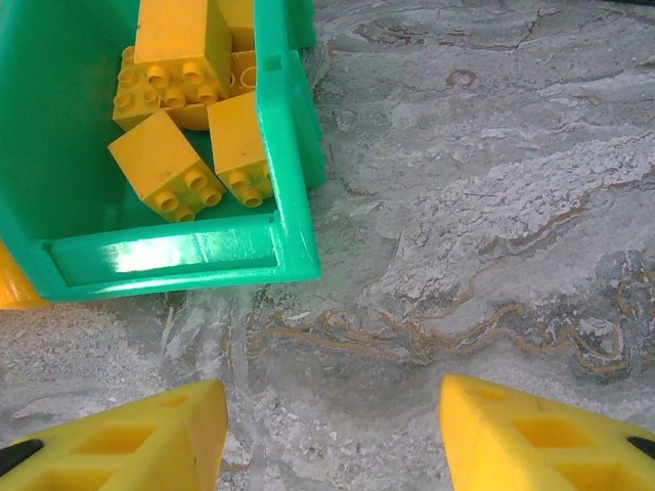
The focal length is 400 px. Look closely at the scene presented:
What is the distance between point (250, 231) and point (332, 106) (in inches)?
3.92

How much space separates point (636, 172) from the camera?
0.171 m

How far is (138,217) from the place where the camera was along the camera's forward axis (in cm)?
20.7

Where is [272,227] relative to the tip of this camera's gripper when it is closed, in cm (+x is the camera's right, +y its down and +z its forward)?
(-2.1, -4.2, 4.9)

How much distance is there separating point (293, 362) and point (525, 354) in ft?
0.309

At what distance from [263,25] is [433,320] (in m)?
0.129

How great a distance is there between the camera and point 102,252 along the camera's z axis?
15.6 cm

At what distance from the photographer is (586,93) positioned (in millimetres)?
187

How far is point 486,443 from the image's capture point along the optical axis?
2.69 inches

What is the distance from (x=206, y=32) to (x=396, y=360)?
16.0cm

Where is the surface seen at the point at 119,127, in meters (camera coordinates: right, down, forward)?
(-0.113, -0.064, 0.214)

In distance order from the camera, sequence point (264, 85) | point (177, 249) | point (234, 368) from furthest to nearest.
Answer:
1. point (234, 368)
2. point (177, 249)
3. point (264, 85)

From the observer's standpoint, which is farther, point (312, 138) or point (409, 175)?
point (409, 175)

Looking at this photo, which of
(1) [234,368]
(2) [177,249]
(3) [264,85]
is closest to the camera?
(3) [264,85]

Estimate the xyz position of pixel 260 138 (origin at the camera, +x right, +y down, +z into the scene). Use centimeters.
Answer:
(-2.9, -4.6, 17.2)

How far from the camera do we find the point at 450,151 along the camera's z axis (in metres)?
0.191

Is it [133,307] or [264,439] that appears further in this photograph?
[133,307]

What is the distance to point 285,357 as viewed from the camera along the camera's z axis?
6.82 inches

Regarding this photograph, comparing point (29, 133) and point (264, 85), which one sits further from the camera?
point (29, 133)

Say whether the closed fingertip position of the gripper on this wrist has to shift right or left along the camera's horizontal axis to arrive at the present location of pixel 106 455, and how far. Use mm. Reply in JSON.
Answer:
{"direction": "left", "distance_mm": 35}

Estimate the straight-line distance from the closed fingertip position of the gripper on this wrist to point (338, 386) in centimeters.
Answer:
7.6

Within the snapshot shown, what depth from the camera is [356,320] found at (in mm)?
173

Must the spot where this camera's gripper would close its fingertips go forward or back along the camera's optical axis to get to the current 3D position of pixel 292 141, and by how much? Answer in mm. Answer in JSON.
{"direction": "forward", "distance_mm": 33}

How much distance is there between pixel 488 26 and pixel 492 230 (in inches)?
4.63

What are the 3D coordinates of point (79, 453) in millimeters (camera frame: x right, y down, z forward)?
(-39, 32, 61)

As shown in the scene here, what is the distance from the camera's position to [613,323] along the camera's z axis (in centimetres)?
15.3

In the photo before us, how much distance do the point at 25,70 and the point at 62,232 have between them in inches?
2.63
